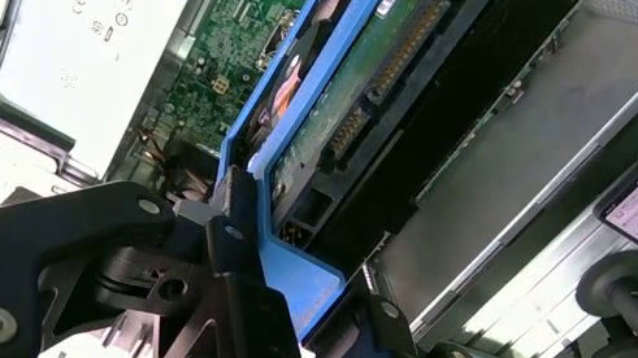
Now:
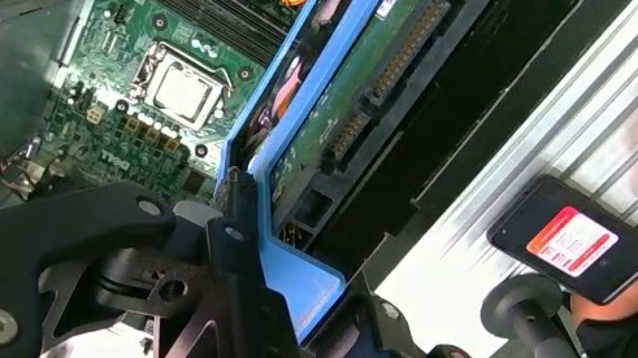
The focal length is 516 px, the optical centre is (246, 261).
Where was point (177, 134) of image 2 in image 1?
hidden
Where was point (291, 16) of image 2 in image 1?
out of view
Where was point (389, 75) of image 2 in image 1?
moved
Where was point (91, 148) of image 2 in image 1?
[210, 120]
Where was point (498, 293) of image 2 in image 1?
[595, 271]
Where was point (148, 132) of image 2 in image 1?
hidden
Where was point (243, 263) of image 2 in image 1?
on the gripper
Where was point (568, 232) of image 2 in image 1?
out of view
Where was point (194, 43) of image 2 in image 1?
hidden
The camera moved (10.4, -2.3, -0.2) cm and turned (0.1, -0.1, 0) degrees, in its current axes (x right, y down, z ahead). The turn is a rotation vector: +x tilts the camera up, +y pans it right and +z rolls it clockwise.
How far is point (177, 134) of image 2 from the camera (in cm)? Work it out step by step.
Same point in image 1: hidden, so can't triangulate
Depth by eye ≈ 42.9 cm
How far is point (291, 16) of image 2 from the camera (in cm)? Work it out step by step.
Same point in image 1: out of view, so can't triangulate
Depth by eye ≈ 37.3 cm
